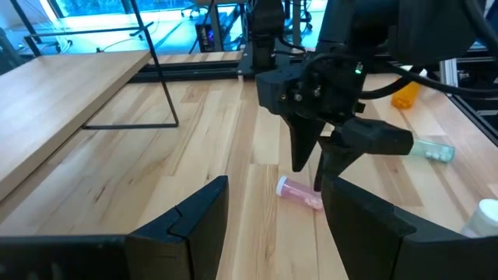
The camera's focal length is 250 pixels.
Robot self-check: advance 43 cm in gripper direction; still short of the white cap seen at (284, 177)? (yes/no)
No.
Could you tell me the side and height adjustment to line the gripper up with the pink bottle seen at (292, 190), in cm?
Right 4.2 cm and down 11.2 cm.
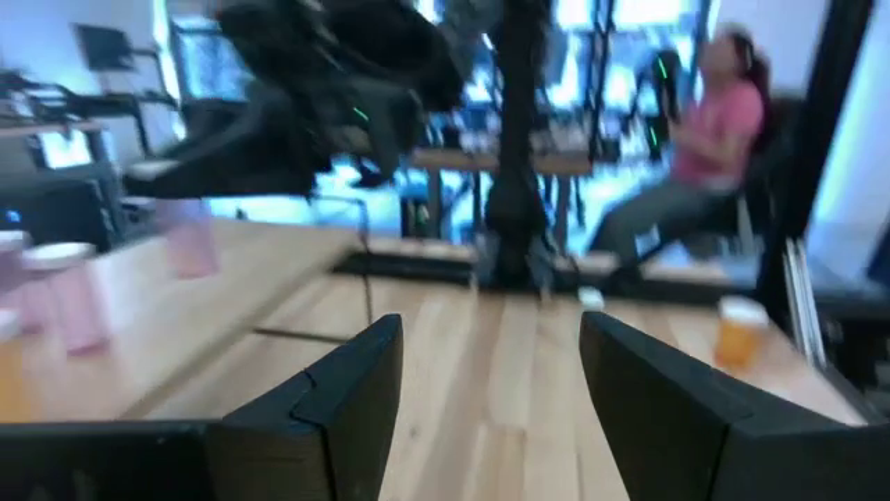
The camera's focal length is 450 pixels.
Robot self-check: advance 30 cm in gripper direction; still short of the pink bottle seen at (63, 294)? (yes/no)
No.
